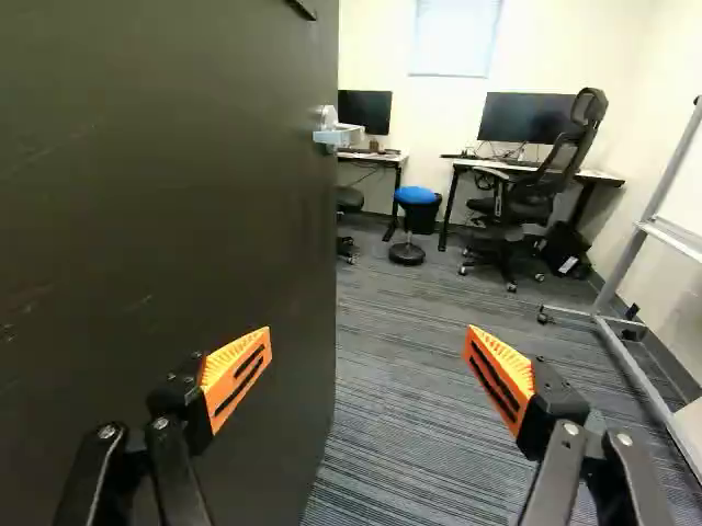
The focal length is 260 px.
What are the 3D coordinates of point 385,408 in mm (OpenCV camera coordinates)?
(101, 548, 1068)

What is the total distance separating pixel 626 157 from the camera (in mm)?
1904

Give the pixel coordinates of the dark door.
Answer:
(166, 219)

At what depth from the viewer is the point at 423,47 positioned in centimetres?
221.7

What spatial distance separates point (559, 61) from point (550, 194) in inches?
50.22

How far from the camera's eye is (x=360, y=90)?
2342 millimetres

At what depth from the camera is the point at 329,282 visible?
0.672 meters

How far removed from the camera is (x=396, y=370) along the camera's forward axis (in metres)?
1.237

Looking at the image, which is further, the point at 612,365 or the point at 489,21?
the point at 489,21

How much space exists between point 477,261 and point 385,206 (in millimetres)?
1266

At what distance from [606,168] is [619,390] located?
6.298 feet

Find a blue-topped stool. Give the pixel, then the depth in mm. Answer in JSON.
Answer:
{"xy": [416, 197], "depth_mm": 1879}

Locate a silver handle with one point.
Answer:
(335,130)

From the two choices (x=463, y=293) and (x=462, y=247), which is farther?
(x=462, y=247)

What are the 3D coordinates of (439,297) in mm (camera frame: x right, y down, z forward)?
(539, 155, 1792)

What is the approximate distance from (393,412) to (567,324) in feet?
4.218

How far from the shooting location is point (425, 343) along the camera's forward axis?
1406 millimetres

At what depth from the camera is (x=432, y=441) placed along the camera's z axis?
96.4 centimetres

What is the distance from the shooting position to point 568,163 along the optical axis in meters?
1.565

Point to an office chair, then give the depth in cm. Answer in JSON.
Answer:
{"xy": [532, 197], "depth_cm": 173.4}

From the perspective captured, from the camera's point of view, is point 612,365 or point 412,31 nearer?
point 612,365
